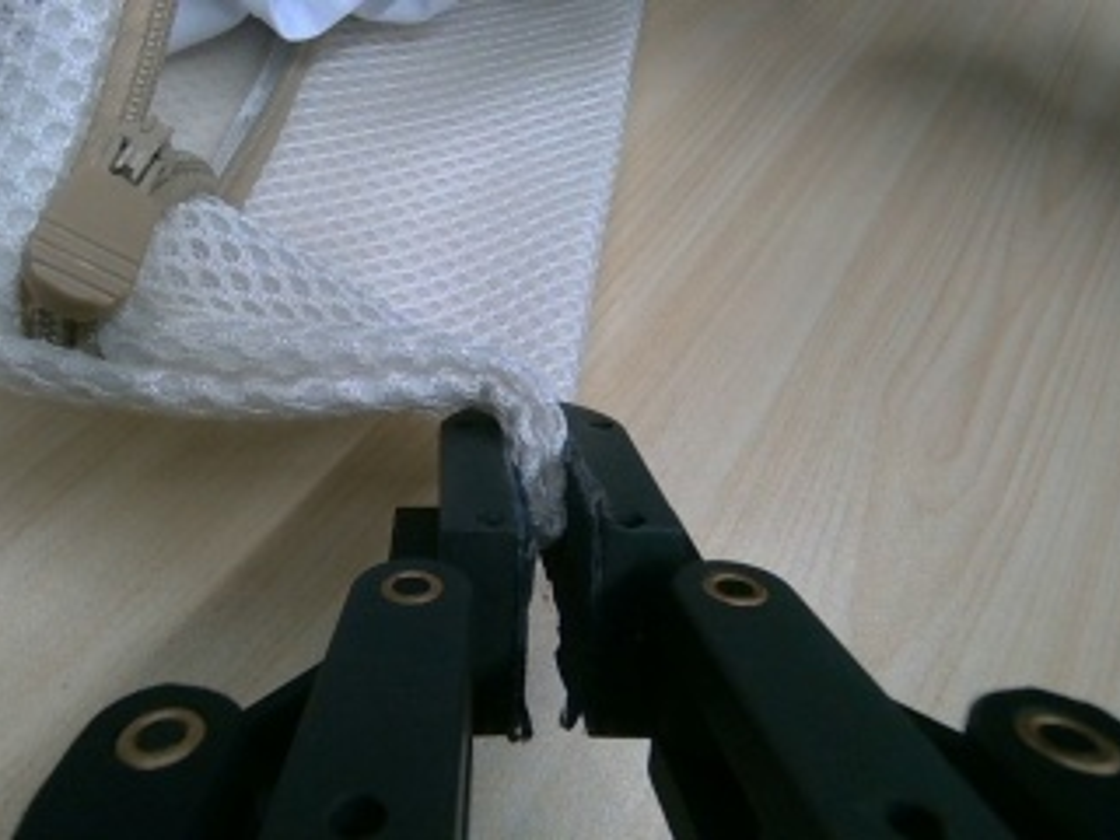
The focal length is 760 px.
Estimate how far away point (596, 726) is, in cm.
7.8
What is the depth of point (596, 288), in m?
0.157
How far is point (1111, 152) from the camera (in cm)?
23.1
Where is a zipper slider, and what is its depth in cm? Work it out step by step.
Location: (89, 239)
Edges: (43, 338), (152, 119)
Apparent span = √((152 - 43)² + (338 - 119)²) = 245 px
Real span ≈ 3.0 cm
Distance from the camera = focal length · real span / apparent span = 760 · 3.0 / 245 = 9.3 cm
